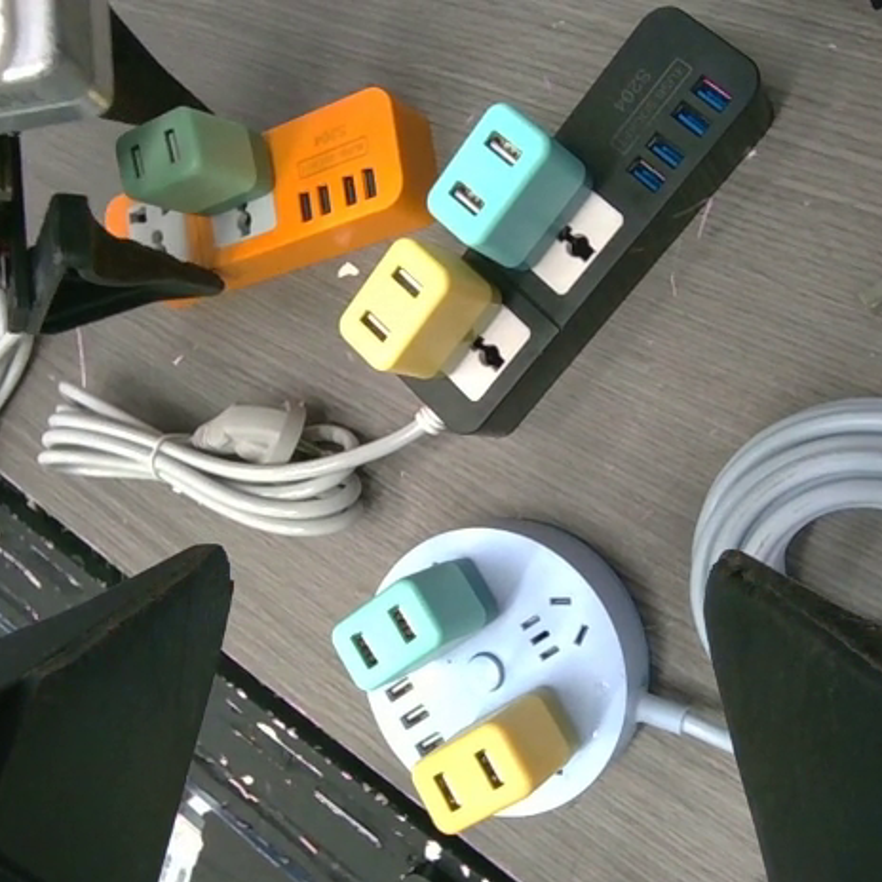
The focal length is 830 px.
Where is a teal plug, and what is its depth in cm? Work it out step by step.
Position in the image: (428, 609)
Opposite edges: (342, 664), (481, 578)
Size in the image = sqrt((481 - 342)**2 + (664 - 578)**2) = 163 px
Real size ~ 5.6 cm
Depth = focal length * real size / size in the image = 830 * 5.6 / 163 = 28.5 cm
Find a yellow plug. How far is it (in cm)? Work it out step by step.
Position in the image: (489, 768)
Opposite edges: (426, 806), (566, 721)
Size in the image = sqrt((566 - 426)**2 + (806 - 721)**2) = 164 px
Real size ~ 5.4 cm
Depth = focal length * real size / size in the image = 830 * 5.4 / 164 = 27.3 cm
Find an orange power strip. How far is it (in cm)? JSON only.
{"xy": [354, 153], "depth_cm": 32.0}
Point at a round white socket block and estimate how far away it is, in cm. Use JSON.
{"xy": [561, 641], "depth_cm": 29.0}
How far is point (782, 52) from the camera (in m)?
0.280
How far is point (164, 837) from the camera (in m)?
0.119
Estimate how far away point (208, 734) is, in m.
0.402
